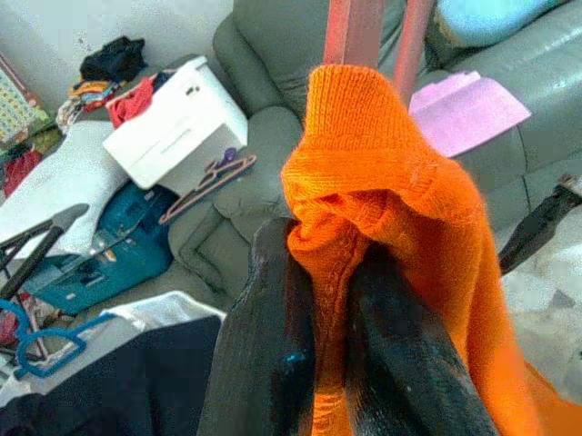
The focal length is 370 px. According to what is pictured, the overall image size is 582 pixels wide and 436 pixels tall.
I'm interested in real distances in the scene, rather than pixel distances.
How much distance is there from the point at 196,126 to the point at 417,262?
44.23 inches

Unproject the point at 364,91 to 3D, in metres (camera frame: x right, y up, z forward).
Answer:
(0.013, 0.022, 0.065)

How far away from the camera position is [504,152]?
877 mm

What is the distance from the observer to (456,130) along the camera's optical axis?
34.53 inches

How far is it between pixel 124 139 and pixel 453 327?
121.1cm

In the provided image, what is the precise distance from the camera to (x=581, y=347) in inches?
32.36

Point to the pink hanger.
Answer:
(355,28)

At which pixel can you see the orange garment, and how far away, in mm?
(373, 153), 64 mm

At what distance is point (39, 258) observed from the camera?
594 mm

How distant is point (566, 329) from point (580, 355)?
63mm

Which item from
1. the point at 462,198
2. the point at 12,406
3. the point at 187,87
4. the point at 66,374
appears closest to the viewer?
the point at 462,198

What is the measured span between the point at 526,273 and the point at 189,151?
41.00 inches

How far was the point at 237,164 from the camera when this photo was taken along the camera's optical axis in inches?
42.87

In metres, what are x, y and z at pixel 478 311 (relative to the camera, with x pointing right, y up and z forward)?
(0.041, -0.021, 0.080)

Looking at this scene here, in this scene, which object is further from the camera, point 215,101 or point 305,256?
point 215,101

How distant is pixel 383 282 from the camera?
67mm

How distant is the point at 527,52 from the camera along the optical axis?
92.5 centimetres

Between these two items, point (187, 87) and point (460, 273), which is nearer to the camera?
point (460, 273)

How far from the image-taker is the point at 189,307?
0.616 m
